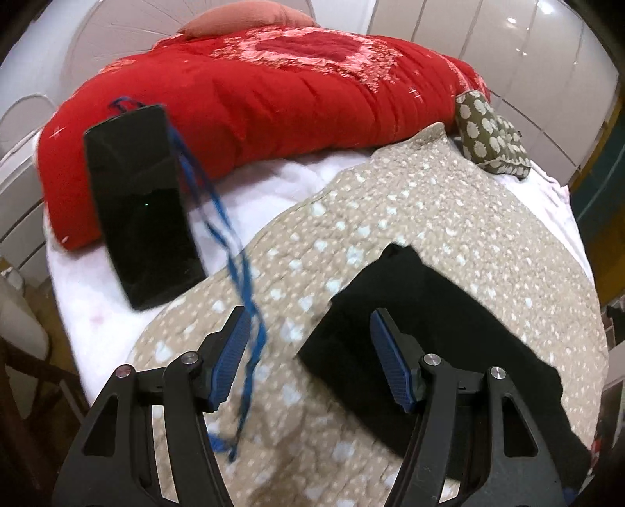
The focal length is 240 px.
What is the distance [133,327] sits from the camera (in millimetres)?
145

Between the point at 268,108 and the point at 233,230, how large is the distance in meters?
0.127

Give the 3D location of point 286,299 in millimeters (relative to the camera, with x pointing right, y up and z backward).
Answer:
(-18, -35, -188)

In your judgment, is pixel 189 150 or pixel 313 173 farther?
pixel 313 173

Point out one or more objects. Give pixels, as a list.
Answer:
- black pants [422, 312]

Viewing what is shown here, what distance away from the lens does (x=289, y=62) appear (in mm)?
298

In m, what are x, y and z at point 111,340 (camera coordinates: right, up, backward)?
(-0.154, -0.066, -0.131)

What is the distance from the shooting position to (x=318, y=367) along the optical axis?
0.157 meters

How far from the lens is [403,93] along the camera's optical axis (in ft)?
1.096

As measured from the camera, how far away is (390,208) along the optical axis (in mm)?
276

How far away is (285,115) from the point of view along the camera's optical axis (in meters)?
0.218

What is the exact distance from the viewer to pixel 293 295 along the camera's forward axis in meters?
0.192

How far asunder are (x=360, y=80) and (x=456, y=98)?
352 mm

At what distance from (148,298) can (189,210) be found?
10.8 centimetres

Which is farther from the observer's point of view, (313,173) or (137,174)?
(313,173)

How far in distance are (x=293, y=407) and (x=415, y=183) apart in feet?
1.101

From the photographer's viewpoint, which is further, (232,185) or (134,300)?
(232,185)

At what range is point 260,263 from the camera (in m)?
0.199
